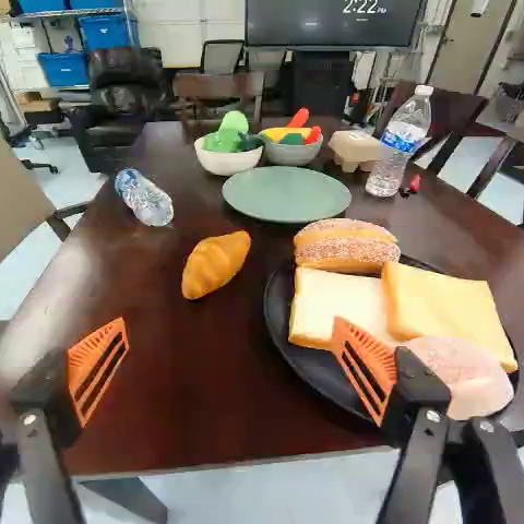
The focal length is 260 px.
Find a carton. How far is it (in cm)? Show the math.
Location: (356, 150)
Opposite edges: (339, 164), (370, 134)
Size in pixels = sqrt((370 - 339)^2 + (164 - 134)^2) = 43 px
Physical size: about 10.3 cm
Distance from the camera = focal length * physical size / size in pixels = 260 * 10.3 / 43 = 62.3 cm
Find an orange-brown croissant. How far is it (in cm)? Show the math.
Location: (215, 264)
Opposite edges: (202, 239), (225, 284)
Size in pixels = sqrt((225 - 202)^2 + (284 - 239)^2) = 51 px
Physical size: about 6.6 cm
Distance from the camera = focal length * physical size / size in pixels = 260 * 6.6 / 51 = 33.6 cm
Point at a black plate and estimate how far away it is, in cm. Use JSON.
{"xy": [323, 377], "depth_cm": 23.9}
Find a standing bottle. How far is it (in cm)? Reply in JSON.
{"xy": [397, 142], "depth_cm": 47.0}
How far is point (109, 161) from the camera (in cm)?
240.4
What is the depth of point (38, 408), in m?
0.10
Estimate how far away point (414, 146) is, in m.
0.47
